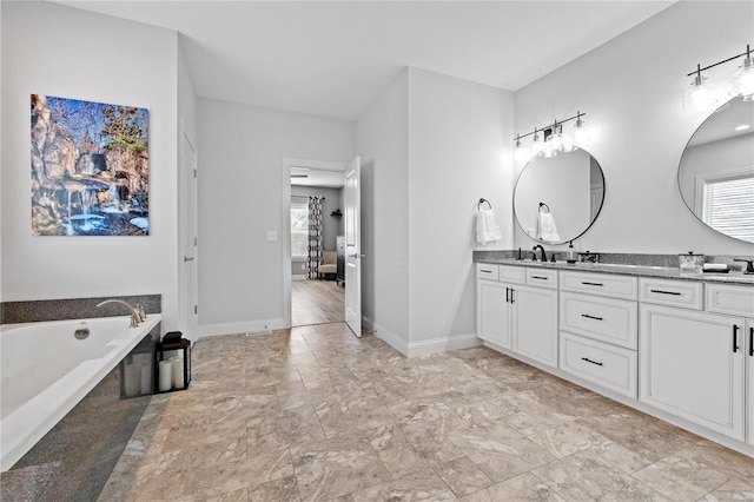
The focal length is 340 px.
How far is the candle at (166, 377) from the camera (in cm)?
235.2
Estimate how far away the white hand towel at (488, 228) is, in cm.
332.4
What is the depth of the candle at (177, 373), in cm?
239.3
